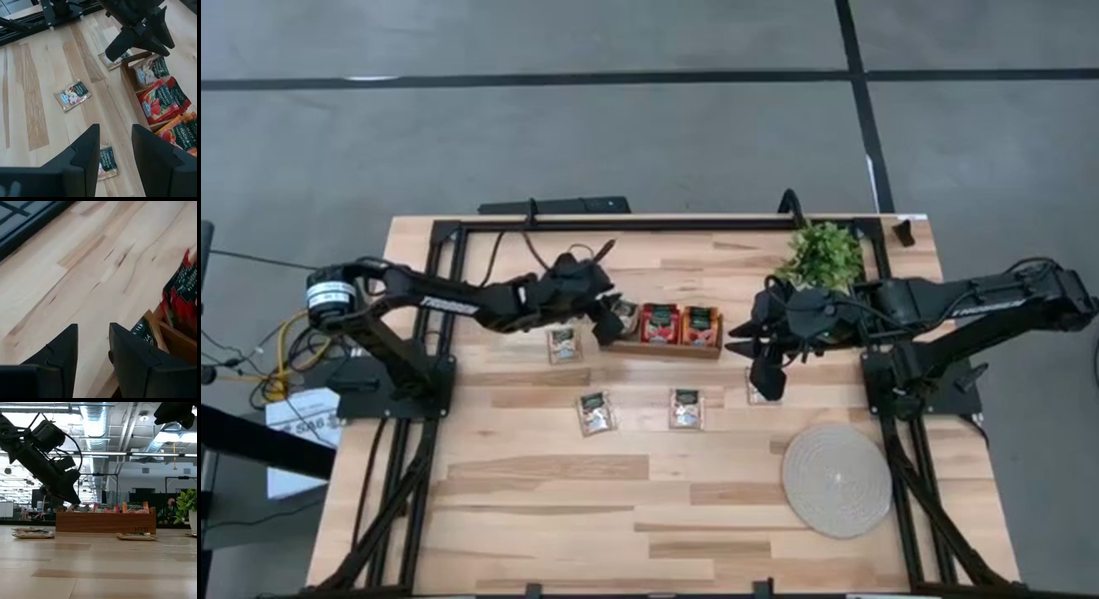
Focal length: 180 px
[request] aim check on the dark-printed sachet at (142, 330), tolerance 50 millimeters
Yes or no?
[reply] Yes.
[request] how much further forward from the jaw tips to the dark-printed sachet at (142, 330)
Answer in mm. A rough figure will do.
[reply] Around 8 millimeters forward.
